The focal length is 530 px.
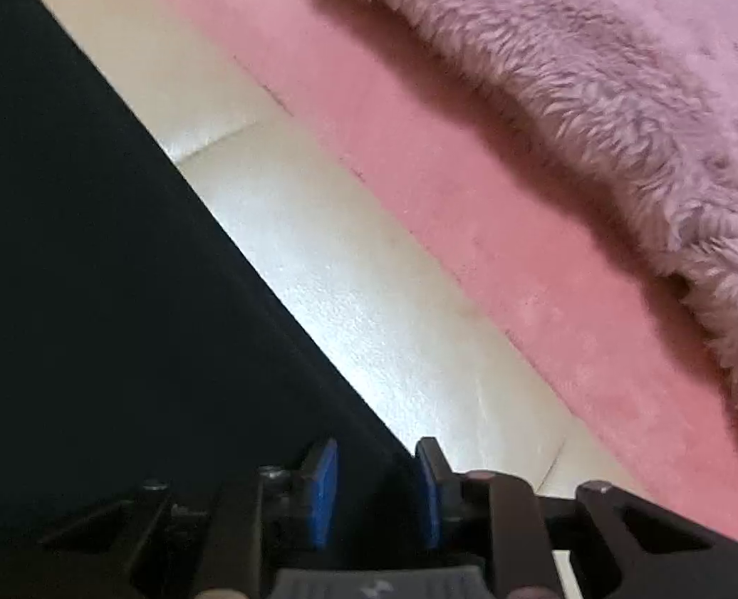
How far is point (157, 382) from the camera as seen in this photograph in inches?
5.35

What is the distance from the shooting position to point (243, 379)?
146 millimetres

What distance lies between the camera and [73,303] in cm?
13.2

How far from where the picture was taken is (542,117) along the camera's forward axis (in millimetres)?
223

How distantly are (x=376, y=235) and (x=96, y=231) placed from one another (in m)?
0.11

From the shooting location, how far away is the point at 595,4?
0.20 meters

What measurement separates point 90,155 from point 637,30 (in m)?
0.23

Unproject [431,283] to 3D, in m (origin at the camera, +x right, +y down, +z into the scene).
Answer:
(0.025, -0.007, 0.217)

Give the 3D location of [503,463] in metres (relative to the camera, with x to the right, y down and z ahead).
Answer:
(0.051, 0.062, 0.191)

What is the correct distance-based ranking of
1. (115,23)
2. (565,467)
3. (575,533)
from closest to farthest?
1. (575,533)
2. (565,467)
3. (115,23)

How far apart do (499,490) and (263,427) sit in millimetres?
74

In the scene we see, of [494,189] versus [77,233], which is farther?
[494,189]

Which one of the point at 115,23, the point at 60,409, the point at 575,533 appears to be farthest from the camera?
the point at 115,23

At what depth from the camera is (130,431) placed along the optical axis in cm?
12.8

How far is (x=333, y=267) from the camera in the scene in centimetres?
20.3

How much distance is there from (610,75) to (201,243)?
0.18 m

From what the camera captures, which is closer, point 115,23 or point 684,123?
point 684,123

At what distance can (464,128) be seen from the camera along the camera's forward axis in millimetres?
247

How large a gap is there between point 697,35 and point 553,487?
9.69 inches

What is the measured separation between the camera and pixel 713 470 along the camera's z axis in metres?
0.22

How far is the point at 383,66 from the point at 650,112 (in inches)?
5.06

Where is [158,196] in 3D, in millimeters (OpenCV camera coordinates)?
(-67, -33, 159)

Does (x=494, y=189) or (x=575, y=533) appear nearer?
(x=575, y=533)
